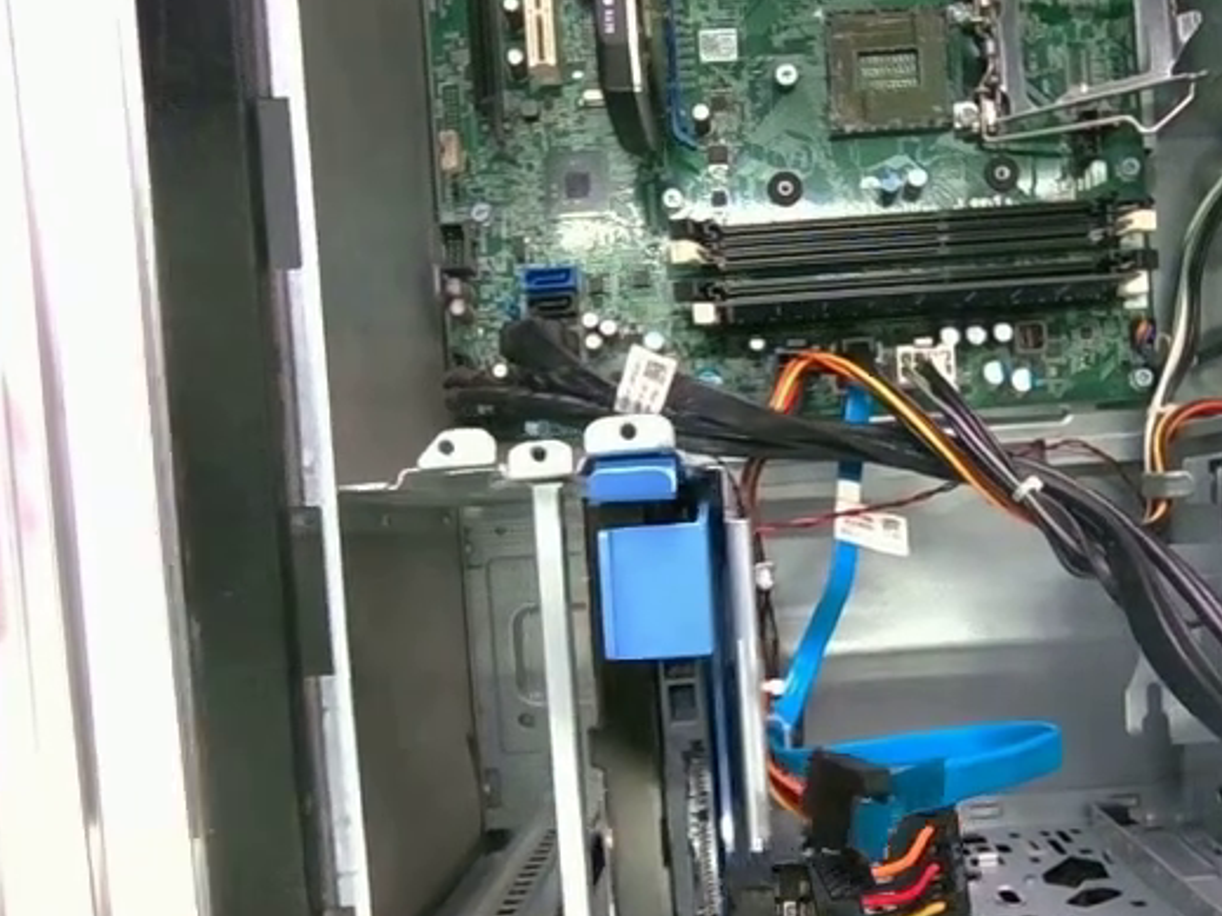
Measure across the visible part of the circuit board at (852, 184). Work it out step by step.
Real size: about 24.6 cm
Opposite edges: (439, 184), (1150, 184)
Size in pixels = 1150 - 439 = 711 px
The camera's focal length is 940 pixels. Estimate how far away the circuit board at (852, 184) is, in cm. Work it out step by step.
Depth = focal length * real size / size in pixels = 940 * 24.6 / 711 = 32.5 cm
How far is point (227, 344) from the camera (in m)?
0.17
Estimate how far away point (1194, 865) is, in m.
0.29
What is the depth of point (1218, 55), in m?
0.28
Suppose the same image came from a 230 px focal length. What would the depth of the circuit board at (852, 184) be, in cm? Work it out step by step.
Depth = focal length * real size / size in pixels = 230 * 24.6 / 711 = 8.0 cm
